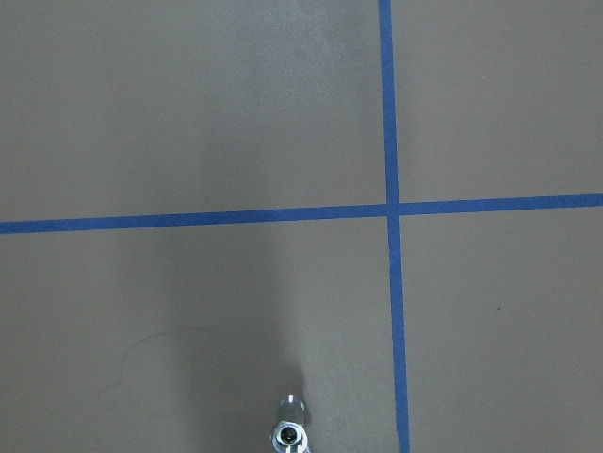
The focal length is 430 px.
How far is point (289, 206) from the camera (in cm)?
35.5
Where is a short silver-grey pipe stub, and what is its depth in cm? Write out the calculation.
Location: (289, 436)
Edges: (274, 427), (304, 423)
Apparent span = √((304 - 274)² + (427 - 423)²) = 30 px
True span ≈ 2.2 cm
Distance from the camera = focal length × true span / apparent span = 430 × 2.2 / 30 = 31.5 cm
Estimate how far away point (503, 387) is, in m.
0.352
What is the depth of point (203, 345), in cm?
35.6
